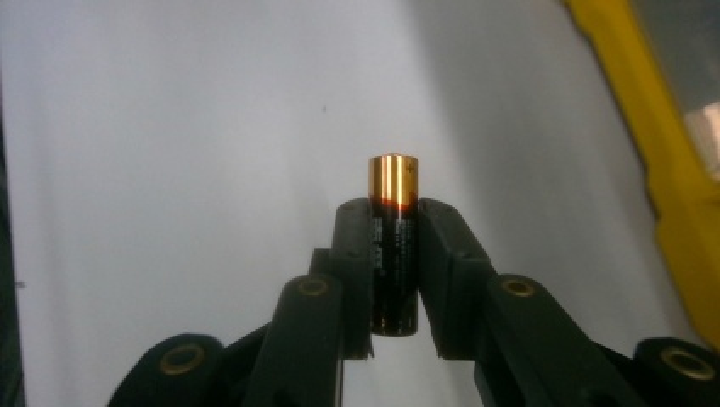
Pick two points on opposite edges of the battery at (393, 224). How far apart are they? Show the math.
Real size ≈ 4.7 cm
Edges: (393, 155), (393, 336)
Size in pixels = 336 − 155 = 181 px
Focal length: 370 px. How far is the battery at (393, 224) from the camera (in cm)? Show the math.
Depth = focal length × real size / size in pixels = 370 × 4.7 / 181 = 9.6 cm
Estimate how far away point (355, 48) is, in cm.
19.1
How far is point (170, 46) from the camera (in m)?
0.182
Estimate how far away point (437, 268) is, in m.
0.080
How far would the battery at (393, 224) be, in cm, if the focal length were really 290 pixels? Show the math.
Depth = focal length × real size / size in pixels = 290 × 4.7 / 181 = 7.5 cm
